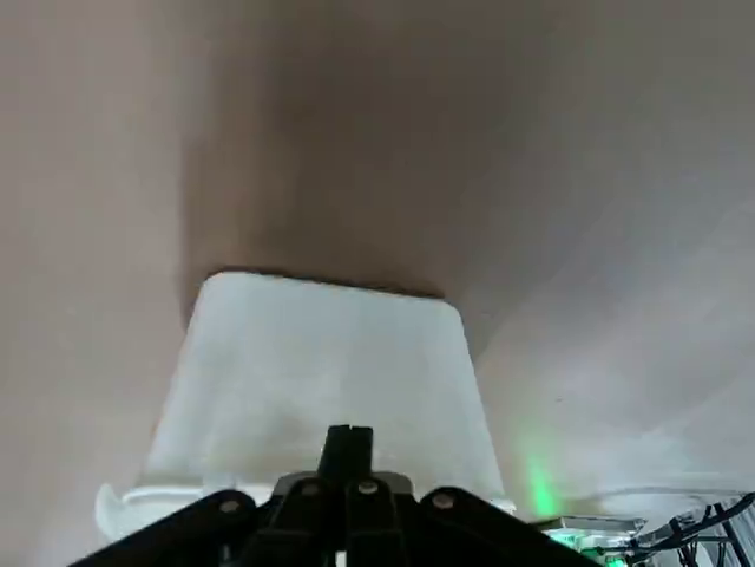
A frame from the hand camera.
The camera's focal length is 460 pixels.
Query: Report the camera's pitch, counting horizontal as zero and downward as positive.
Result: 39°
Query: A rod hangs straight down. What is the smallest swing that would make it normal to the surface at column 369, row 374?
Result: 85°
